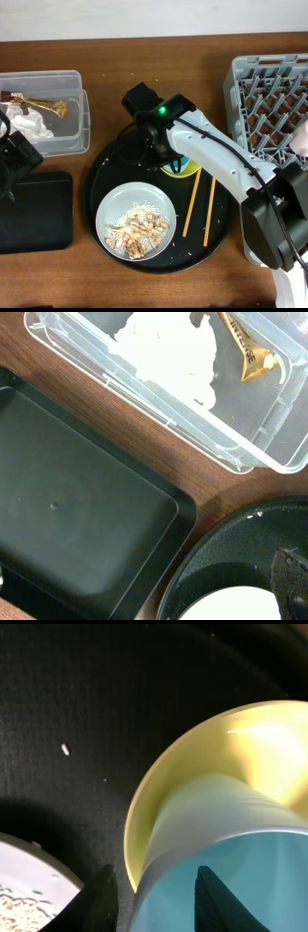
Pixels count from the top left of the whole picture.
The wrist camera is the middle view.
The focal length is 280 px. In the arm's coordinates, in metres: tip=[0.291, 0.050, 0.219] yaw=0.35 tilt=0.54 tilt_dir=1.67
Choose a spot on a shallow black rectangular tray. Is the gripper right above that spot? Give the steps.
Shallow black rectangular tray: at (52, 504)
Going straight down, the gripper lands at: (109, 508)
Gap right in the image ≈ -0.063 m
Gap up in the image ≈ 0.004 m
Image right, in the arm's axes = (cos(yaw), sin(yaw)) = (cos(0.35), sin(0.35)) = (0.939, 0.343)
Image up, in the arm's axes = (-sin(yaw), cos(yaw)) = (-0.343, 0.939)
Move = gap right × image right + gap up × image up = -0.063 × (0.939, 0.343) + 0.004 × (-0.343, 0.939) = (-0.061, -0.018) m
New position = tip + move = (0.291, 0.050) + (-0.061, -0.018) = (0.230, 0.032) m
Length of the move = √((-0.061)² + (-0.018)²) = 0.064 m
Lined up (within 0.02 m)? 0.064 ≥ 0.02, so no
